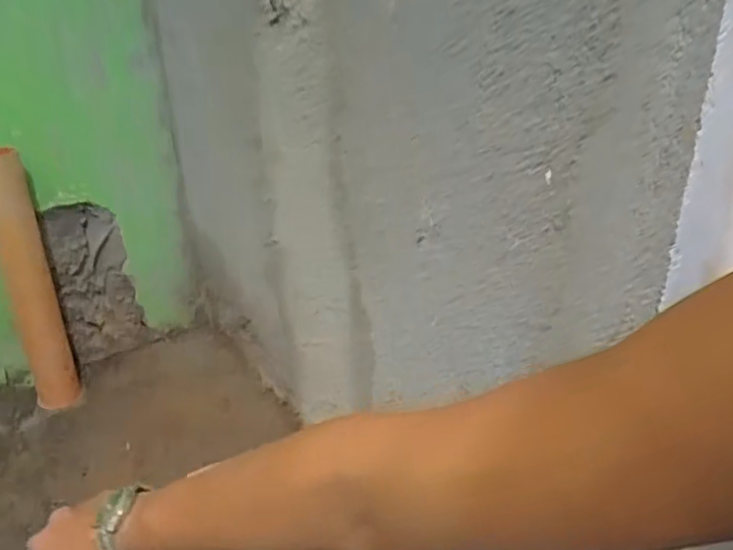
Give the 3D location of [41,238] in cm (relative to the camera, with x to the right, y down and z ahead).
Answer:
(-43.6, -4.9, 82.9)

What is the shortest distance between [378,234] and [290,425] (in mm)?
393

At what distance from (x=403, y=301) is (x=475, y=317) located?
8.6 centimetres

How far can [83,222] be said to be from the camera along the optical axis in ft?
2.88

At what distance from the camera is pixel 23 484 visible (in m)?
0.72

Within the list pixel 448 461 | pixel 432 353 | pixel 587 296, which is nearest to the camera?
pixel 448 461

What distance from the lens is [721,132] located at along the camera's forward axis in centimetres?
30.4

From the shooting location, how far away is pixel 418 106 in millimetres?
453

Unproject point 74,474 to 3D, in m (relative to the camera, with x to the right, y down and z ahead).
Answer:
(-0.357, 0.244, 0.758)

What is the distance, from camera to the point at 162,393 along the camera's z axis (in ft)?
3.14

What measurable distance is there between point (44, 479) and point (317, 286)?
0.41 meters

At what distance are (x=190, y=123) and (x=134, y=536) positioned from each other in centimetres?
75.4

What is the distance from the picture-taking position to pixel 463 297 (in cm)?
46.9

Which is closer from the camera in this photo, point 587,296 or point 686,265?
point 686,265

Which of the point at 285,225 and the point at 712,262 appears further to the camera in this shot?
the point at 285,225

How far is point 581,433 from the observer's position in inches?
10.01

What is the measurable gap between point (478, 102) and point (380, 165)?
0.12 metres

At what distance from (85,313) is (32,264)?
5.34 inches

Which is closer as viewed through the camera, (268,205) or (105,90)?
(268,205)

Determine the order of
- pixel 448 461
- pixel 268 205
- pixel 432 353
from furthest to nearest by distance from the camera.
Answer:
pixel 268 205
pixel 432 353
pixel 448 461

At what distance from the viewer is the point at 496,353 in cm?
45.9

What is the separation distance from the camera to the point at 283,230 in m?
0.70

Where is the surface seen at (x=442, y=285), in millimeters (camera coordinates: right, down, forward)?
(57, 8, 484)
